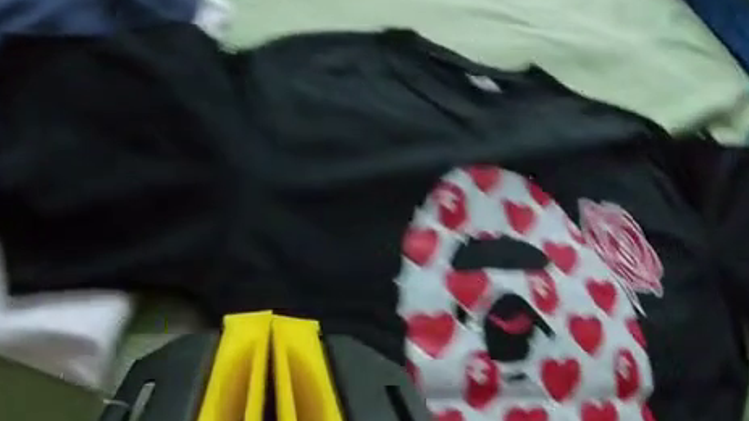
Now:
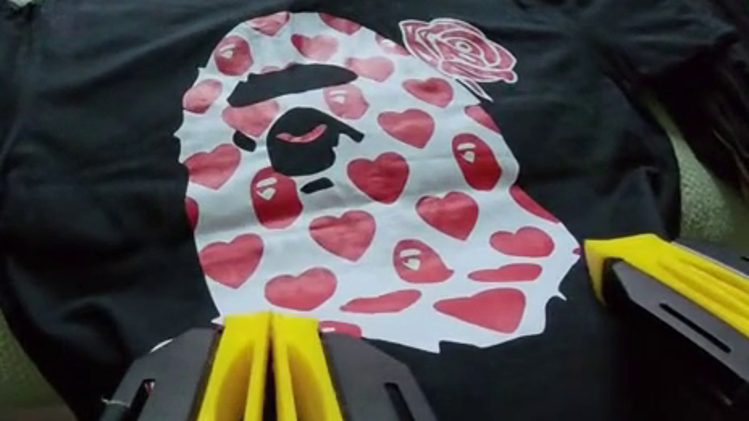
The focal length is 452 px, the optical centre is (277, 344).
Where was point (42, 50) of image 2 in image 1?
[261, 128]
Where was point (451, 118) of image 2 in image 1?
[615, 328]
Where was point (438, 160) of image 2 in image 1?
[602, 370]
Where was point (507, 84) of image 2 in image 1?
[655, 298]
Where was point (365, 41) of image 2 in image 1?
[557, 220]
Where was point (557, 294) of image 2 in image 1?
out of view
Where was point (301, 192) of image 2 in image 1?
[502, 380]
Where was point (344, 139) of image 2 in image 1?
[538, 333]
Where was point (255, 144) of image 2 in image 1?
[469, 318]
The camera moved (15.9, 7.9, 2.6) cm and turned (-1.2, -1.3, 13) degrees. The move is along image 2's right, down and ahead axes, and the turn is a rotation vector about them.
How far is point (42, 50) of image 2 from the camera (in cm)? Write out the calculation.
In image 1: (261, 128)
Lens distortion: too large to triangulate
Depth ≈ 31.9 cm
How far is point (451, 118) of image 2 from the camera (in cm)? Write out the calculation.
In image 1: (615, 328)
Lens distortion: too large to triangulate
Depth ≈ 29.1 cm
